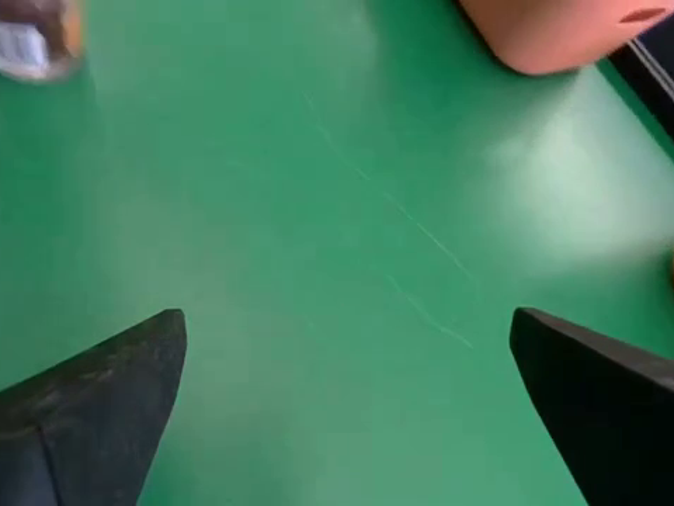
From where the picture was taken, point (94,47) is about 0.202 m away.
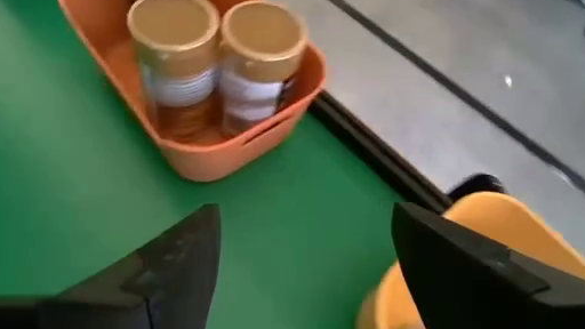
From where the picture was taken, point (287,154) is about 0.344 m away.
